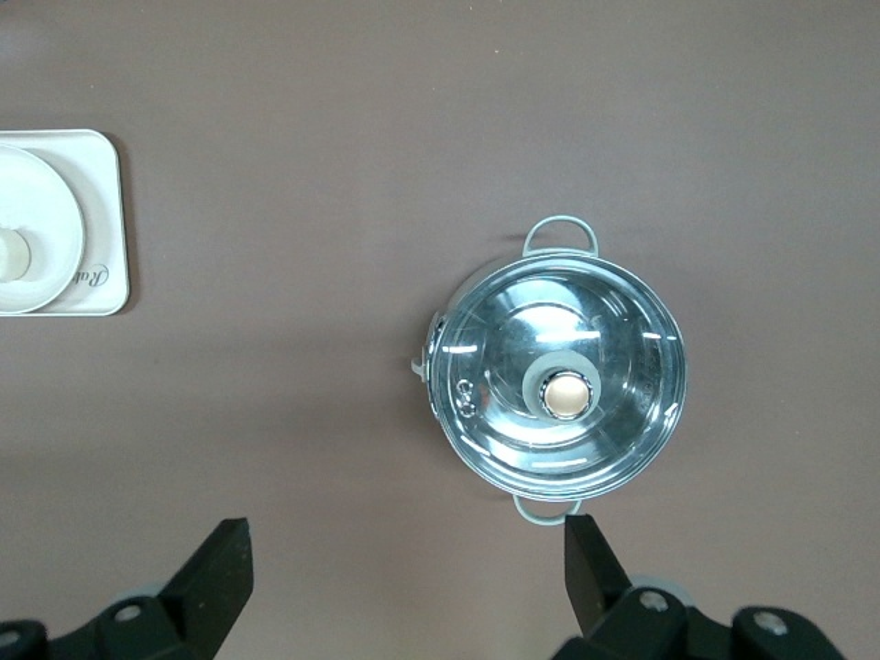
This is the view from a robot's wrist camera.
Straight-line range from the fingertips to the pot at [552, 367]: 13 in.
